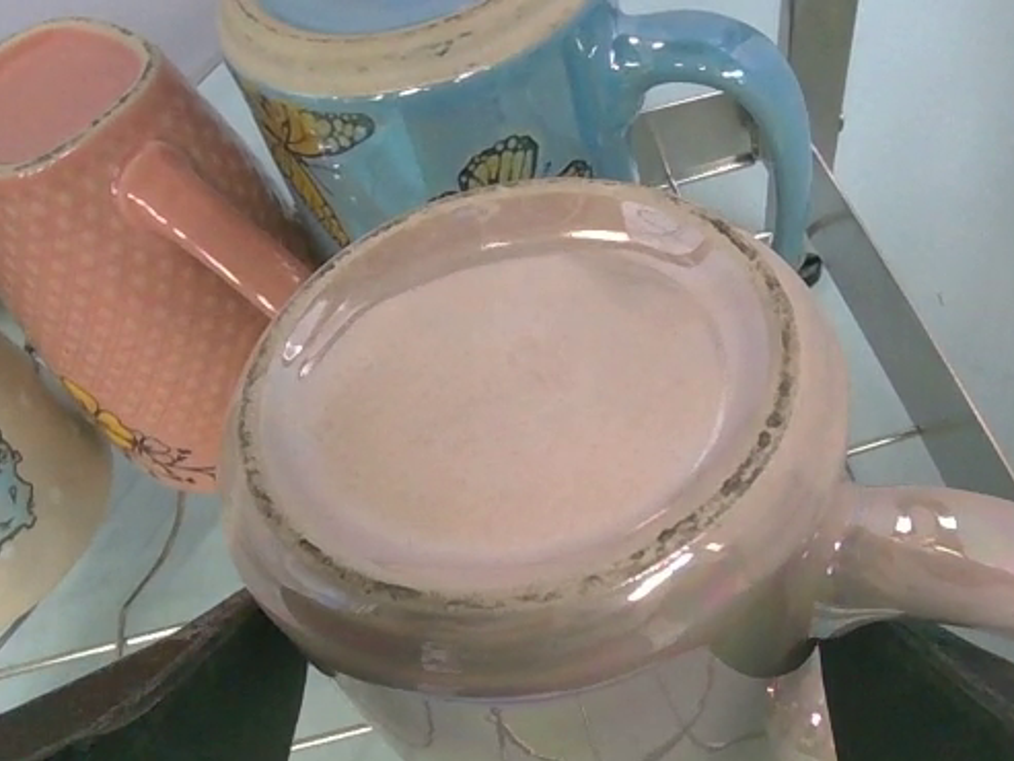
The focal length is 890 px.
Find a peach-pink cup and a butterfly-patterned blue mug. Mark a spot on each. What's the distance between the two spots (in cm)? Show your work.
Peach-pink cup: at (134, 237), depth ≈ 19.1 cm
Butterfly-patterned blue mug: at (418, 97), depth ≈ 16.5 cm
Offset across the image ≈ 6.9 cm
Depth offset = 19.1 - 16.5 = 2.6 cm
Distance = √(offset across the image² + depth offset²) = √(6.9² + 2.6²) = 7.4 cm
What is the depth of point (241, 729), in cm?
11.5
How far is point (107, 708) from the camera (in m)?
0.089
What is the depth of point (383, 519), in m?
0.104
